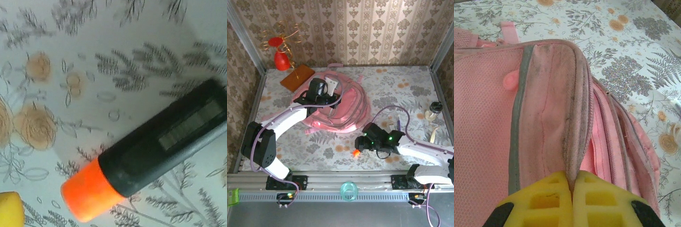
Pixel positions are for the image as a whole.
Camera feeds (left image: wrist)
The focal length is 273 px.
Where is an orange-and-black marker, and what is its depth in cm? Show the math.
Pixel: (150, 147)
Edges: (134, 130), (164, 172)
Span in pixels = sqrt((164 - 134)**2 + (172 - 130)**2) = 52 px
Actual span ~ 2.6 cm
Depth = focal length * actual span / span in pixels = 273 * 2.6 / 52 = 13.7 cm
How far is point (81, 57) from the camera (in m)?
0.154
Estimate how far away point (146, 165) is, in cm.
13.4
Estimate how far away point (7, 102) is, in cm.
17.8
